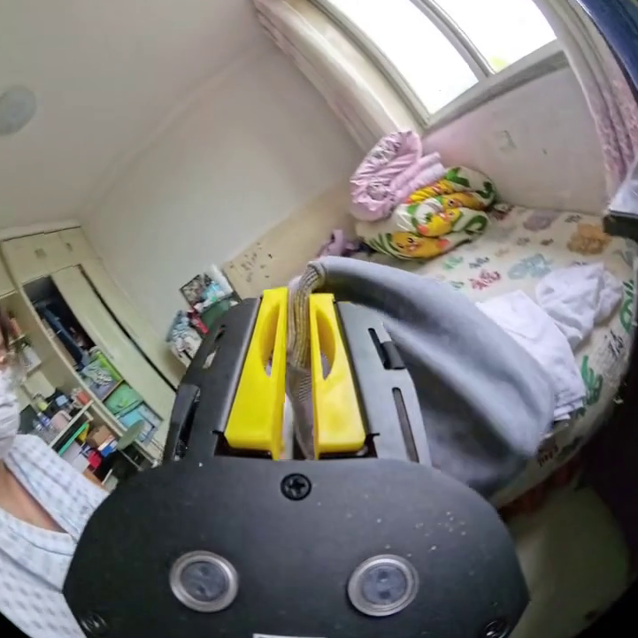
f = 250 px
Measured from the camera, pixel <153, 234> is 240 centimetres away.
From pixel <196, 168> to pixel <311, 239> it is 148 centimetres.
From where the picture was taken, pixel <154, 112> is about 173 centimetres away.
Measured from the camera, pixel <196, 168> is 213 centimetres away.
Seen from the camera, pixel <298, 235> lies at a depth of 242 centimetres.
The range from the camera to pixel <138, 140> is 191 centimetres.
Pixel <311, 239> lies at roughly 242 centimetres from the camera.
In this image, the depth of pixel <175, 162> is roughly 209 centimetres.
